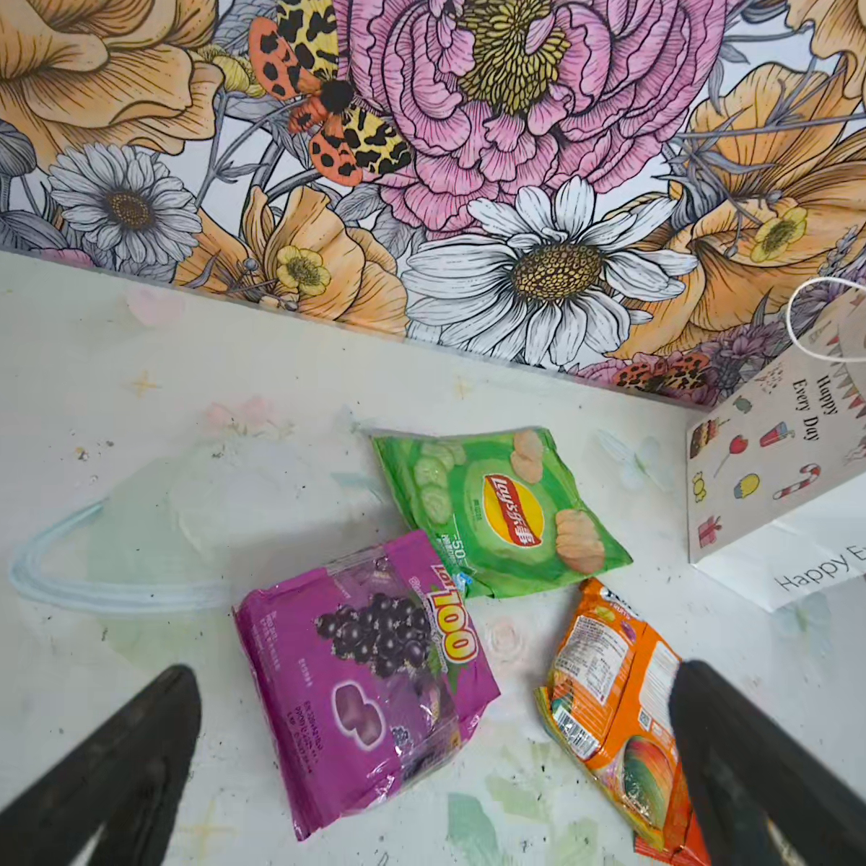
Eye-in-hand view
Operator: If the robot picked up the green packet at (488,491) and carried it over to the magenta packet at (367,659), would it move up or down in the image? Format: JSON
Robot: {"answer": "down"}
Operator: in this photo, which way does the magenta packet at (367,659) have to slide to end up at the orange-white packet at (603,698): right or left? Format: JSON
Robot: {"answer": "right"}
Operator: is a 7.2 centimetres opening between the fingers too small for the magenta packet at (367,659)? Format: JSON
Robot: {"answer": true}
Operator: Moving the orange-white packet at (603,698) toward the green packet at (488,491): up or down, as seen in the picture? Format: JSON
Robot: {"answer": "up"}
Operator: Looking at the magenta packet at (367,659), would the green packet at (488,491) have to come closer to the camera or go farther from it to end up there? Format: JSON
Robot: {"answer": "closer"}
